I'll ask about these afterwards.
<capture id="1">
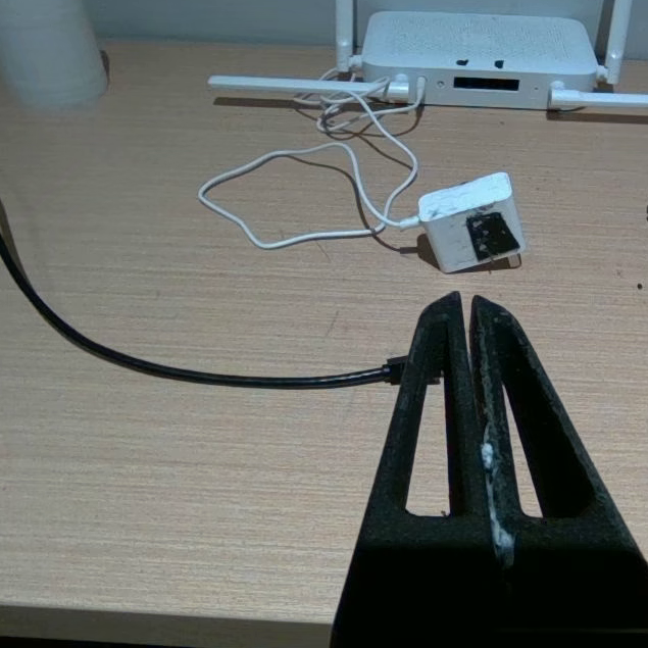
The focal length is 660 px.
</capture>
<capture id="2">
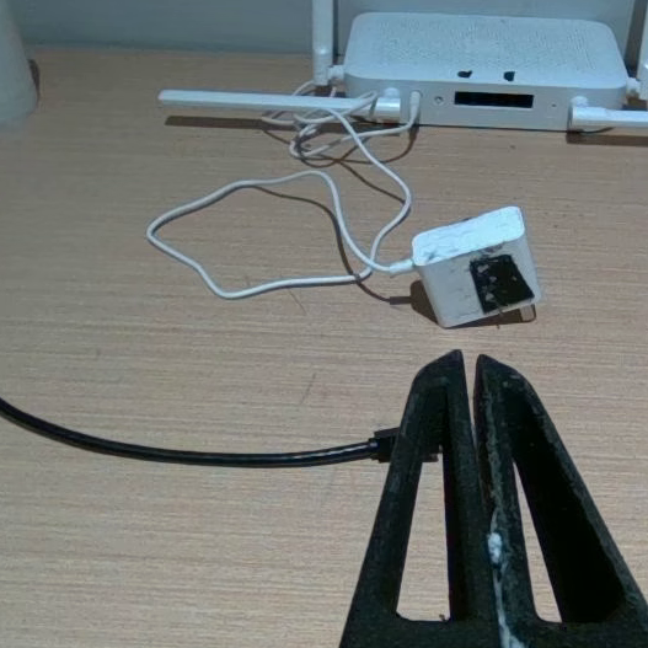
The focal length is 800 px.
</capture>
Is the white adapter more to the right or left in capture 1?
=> Right.
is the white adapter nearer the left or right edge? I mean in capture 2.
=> Right.
